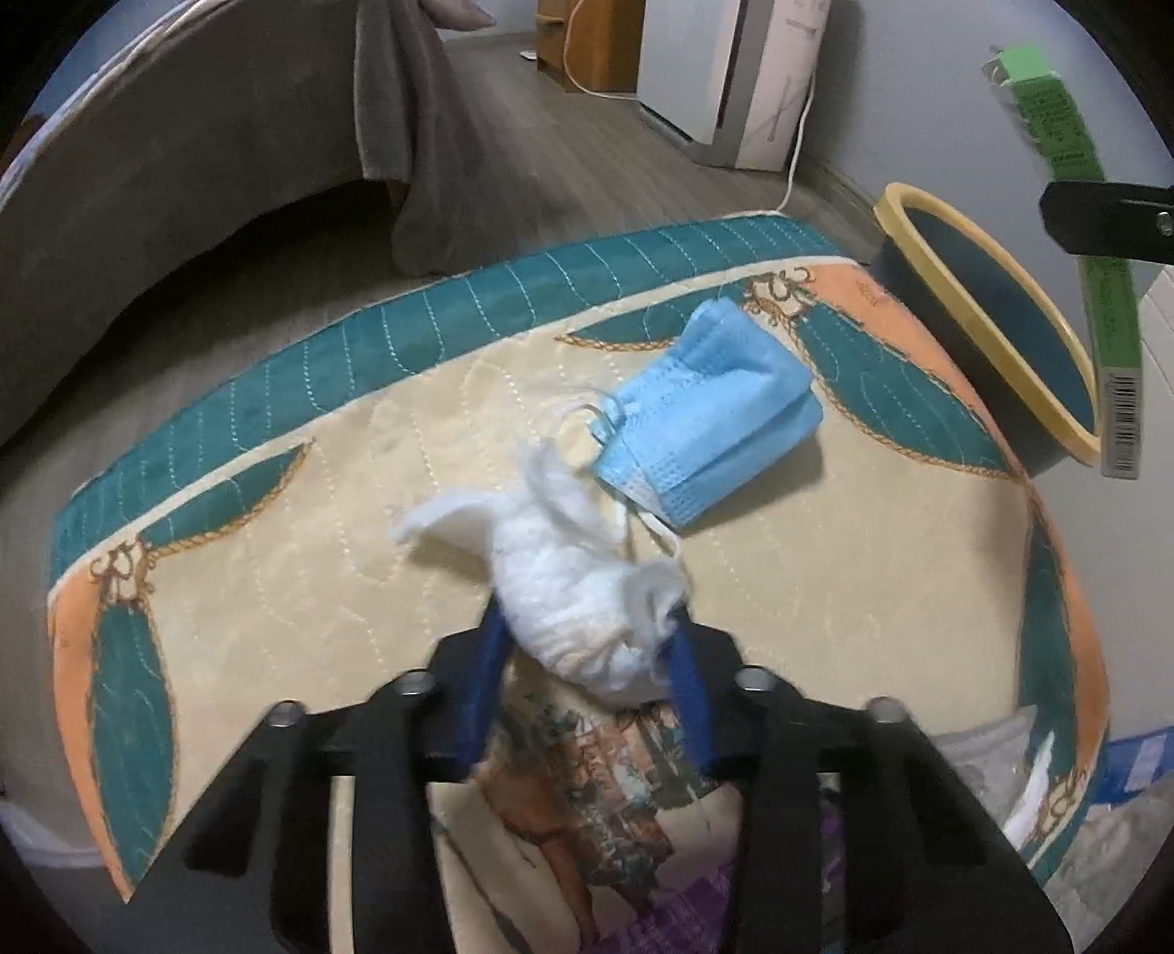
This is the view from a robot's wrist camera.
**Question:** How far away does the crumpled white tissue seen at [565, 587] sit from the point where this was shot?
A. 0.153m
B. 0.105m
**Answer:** B.

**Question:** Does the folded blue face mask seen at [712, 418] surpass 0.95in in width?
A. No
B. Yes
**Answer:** B.

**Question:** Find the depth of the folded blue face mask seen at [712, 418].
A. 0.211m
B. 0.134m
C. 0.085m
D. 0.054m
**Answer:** B.

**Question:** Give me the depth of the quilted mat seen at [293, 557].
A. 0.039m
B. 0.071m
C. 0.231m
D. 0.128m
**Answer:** D.

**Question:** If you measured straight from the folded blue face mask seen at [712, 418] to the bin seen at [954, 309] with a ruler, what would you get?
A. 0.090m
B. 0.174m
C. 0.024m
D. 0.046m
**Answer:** B.

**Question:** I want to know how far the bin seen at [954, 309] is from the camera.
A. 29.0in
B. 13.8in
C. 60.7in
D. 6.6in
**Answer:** D.

